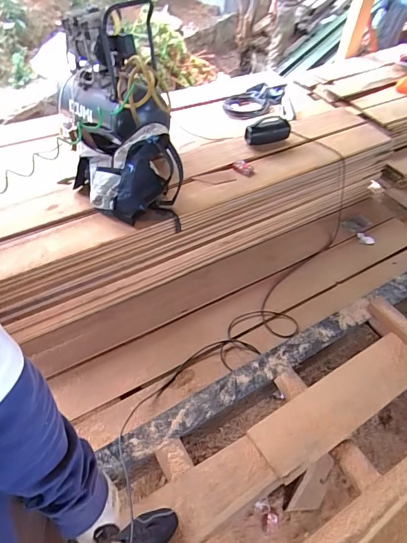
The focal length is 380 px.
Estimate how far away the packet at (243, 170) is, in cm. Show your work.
Edges: (233, 164), (254, 174)
Real size ≈ 11.3 cm
Apparent size = √((254 − 233)² + (174 − 164)²) = 23 px
Depth = focal length × real size / apparent size = 380 × 11.3 / 23 = 186.7 cm
